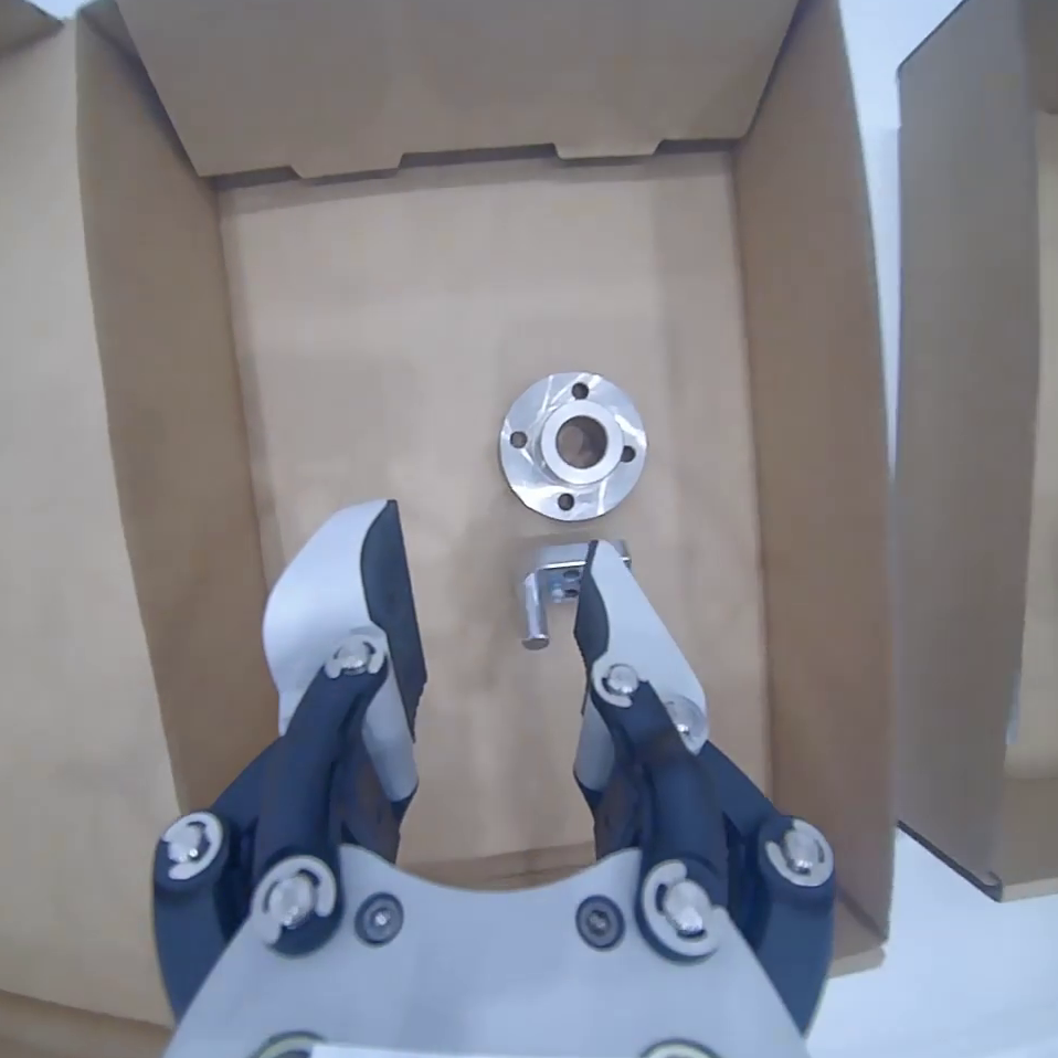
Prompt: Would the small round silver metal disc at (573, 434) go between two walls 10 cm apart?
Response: yep

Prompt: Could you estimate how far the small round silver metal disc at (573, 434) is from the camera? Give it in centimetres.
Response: 20.0 cm from the camera.

